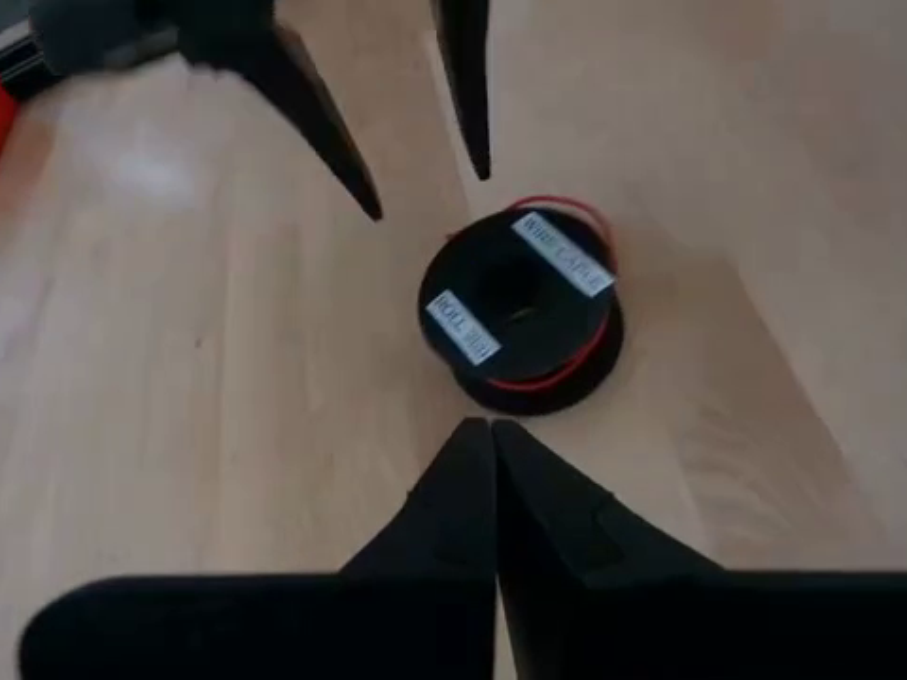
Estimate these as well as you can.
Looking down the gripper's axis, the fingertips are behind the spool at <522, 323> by 96 mm.
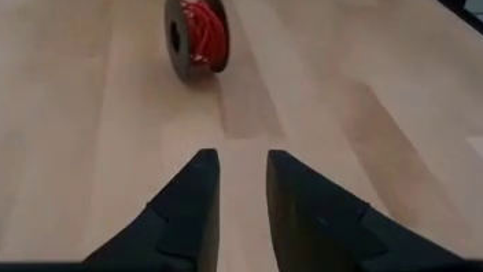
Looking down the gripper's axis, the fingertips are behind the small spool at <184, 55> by 239 mm.
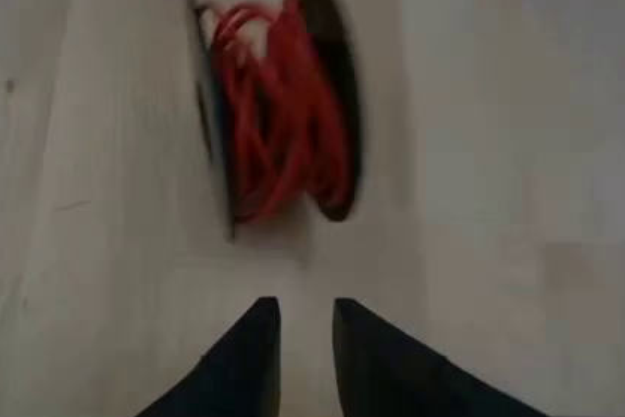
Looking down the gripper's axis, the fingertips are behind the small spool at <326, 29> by 46 mm.
